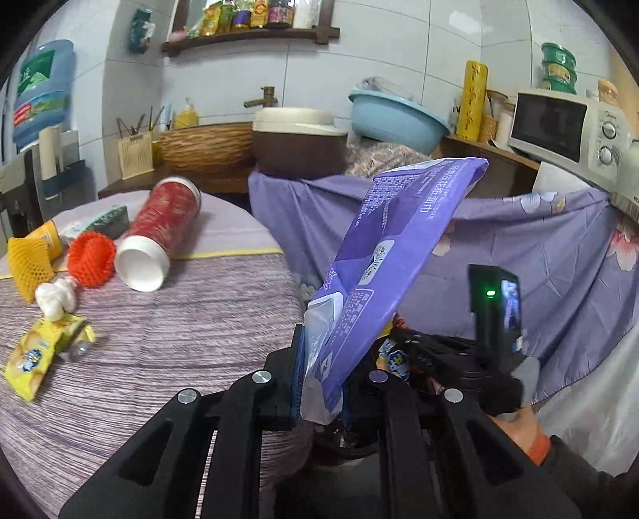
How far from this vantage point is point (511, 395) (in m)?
0.119

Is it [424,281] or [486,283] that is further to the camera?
[424,281]

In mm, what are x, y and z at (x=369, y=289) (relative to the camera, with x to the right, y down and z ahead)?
(18, 8, 86)

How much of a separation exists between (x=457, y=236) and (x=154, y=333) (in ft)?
1.932

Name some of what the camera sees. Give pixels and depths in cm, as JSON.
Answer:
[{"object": "counter", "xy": [168, 319], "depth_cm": 20.2}, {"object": "purple tissue pack", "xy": [383, 256], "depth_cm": 8.9}]

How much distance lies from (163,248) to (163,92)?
3.613 ft

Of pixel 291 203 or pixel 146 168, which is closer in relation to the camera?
pixel 291 203

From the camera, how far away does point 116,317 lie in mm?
187

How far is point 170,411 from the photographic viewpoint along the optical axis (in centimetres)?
5.7

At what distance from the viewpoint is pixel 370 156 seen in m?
0.611

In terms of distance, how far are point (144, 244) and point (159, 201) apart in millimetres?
84

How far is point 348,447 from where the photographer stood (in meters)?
0.259

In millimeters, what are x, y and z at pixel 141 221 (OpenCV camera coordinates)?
(-200, -52, 218)

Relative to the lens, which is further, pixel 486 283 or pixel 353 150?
pixel 353 150

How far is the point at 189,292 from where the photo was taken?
23.8 cm

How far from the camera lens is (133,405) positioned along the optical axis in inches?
4.87

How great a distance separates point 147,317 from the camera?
19.8 cm

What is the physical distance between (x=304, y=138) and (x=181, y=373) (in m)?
0.531
